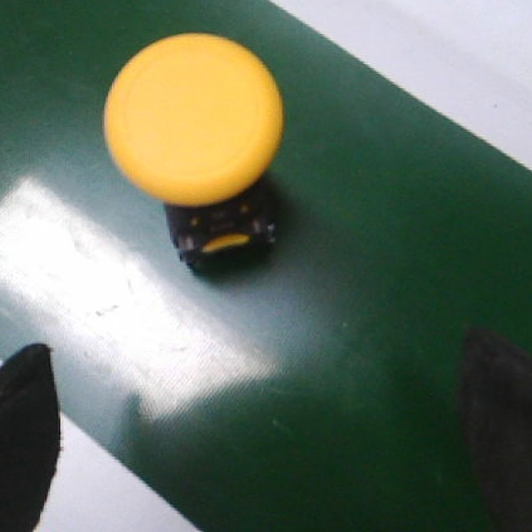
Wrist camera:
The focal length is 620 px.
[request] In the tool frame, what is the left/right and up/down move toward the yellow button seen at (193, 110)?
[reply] 15 millimeters to the left and 46 millimeters up
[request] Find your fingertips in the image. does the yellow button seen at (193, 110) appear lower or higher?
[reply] higher
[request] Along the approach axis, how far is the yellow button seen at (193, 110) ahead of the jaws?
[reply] 30 millimeters
